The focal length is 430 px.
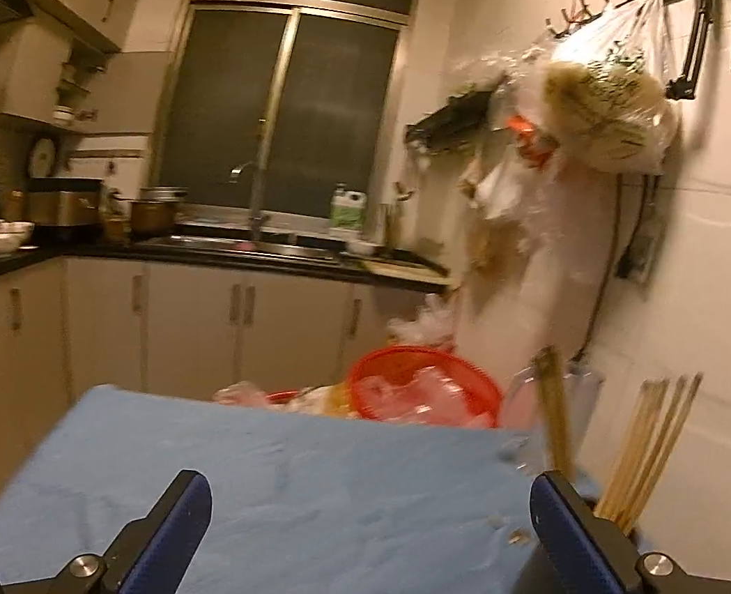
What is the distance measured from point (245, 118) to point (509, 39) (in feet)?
4.104

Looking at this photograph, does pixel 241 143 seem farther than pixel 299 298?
Yes

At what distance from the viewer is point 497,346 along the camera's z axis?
42.84 inches

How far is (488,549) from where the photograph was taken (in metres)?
0.349

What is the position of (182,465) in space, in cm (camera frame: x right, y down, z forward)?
(-19.4, 17.0, 39.4)

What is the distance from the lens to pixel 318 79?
1.906 meters

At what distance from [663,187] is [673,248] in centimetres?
11.0

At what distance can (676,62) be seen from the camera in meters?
0.501

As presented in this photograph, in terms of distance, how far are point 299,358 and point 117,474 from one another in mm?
1163

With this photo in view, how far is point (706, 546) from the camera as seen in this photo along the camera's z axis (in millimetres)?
353

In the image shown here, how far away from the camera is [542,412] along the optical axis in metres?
0.279

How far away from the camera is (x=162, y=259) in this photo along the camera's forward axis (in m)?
1.366

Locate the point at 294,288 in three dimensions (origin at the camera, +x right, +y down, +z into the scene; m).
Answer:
(-0.242, -0.032, 1.453)

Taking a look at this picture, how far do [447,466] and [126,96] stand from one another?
2.082 meters

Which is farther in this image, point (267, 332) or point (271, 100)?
point (271, 100)

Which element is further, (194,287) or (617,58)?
(194,287)

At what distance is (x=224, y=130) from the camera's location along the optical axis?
1.885 metres
